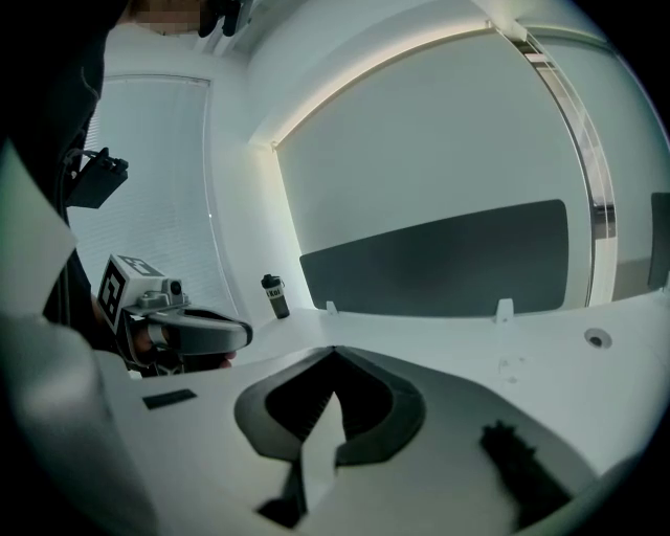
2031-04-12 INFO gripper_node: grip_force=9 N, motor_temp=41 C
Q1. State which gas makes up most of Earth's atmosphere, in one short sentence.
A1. Nitrogen makes up most of Earth's atmosphere.

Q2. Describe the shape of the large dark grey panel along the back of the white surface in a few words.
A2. Long rectangle with rounded corners

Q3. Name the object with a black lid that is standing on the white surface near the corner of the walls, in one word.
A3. Bottle

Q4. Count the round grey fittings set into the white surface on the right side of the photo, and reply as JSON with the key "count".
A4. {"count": 1}

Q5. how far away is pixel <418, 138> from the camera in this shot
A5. The camera is 0.392 metres from pixel <418, 138>.

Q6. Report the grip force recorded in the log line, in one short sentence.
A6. The recorded grip force is 9 N.

